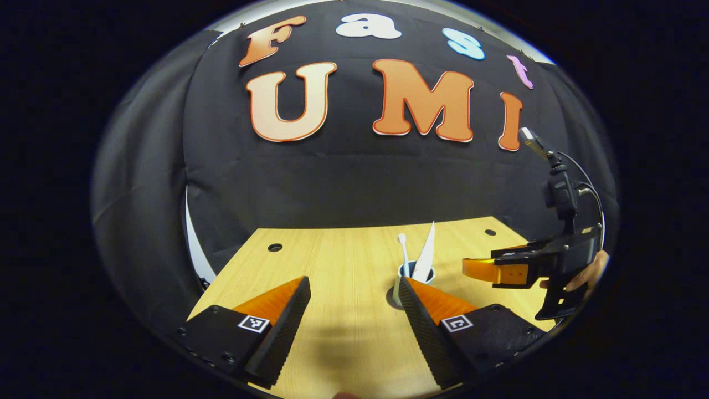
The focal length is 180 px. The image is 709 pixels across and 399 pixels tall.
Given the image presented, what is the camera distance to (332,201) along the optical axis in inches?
20.25

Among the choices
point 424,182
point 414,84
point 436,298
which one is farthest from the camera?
point 424,182

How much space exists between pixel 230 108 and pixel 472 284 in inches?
31.81

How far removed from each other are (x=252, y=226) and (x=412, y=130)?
612 mm

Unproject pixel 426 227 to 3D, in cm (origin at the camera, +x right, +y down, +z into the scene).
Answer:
(23.0, 9.2, 52.3)

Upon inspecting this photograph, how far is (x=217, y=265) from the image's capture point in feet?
1.66

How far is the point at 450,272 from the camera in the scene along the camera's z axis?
312 mm

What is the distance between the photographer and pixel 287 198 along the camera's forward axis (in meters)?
0.50

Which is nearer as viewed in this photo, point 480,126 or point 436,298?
point 436,298

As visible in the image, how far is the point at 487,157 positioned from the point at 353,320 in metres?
0.65

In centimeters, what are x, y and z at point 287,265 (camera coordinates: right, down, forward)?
(-14.7, 16.2, 35.4)

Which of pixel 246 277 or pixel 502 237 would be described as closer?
pixel 246 277

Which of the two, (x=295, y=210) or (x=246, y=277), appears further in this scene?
(x=295, y=210)

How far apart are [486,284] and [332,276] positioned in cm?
32.9

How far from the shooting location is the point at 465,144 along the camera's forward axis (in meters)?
0.45

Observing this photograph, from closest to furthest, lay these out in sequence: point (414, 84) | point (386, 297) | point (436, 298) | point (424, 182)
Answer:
point (436, 298) < point (386, 297) < point (414, 84) < point (424, 182)

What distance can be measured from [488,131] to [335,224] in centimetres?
64.3

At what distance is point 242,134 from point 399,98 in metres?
0.46

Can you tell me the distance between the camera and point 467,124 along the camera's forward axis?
415 millimetres

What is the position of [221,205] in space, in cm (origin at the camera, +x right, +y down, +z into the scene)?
(-45.6, 1.6, 48.8)

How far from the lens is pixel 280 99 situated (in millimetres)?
377

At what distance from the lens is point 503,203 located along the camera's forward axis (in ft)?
1.80

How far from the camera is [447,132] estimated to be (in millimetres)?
430
